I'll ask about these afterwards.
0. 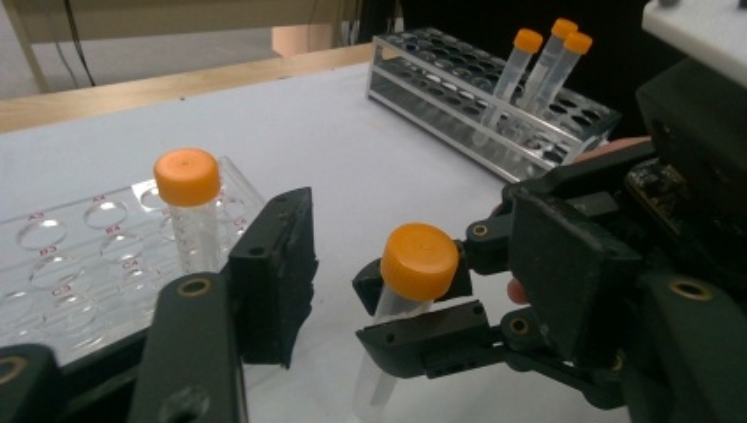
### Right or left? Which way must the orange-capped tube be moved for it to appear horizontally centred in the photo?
right

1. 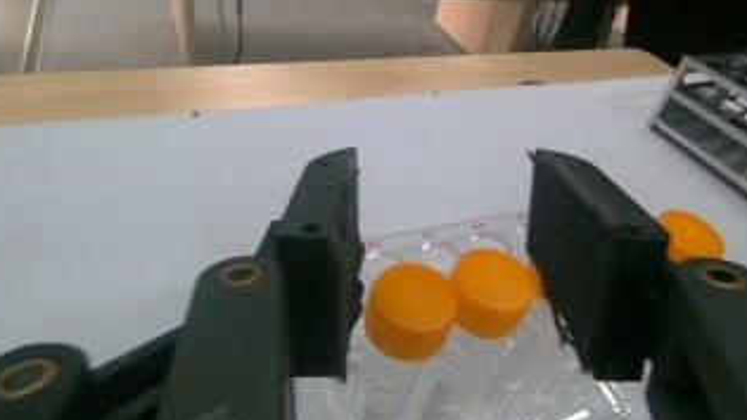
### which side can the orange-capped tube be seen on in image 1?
right

